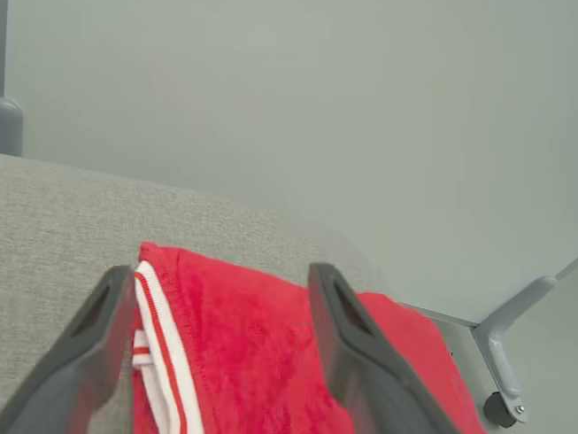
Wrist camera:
What's the distance from my viewpoint to the spot at (246,101) (metres)?
From the viewpoint of this photo, the spot at (246,101) is 0.604 meters away.
Report the depth value at the spot at (555,70). [metres]
The spot at (555,70) has a depth from the camera of 0.647 meters.
Of the spot at (520,282) and the spot at (413,84), which lies nearer to the camera?
Between the spot at (520,282) and the spot at (413,84), the one that comes first in depth is the spot at (413,84).
Looking at this photo, what's the depth of the spot at (249,127) (metres)?
The distance between the lens and the spot at (249,127) is 0.630 meters.
What is the distance between the camera and the spot at (234,142) (metres)?
The spot at (234,142) has a depth from the camera of 0.641 meters.
Distance of the spot at (570,5) from the lens (metres)?
The spot at (570,5) is at a depth of 0.594 meters.
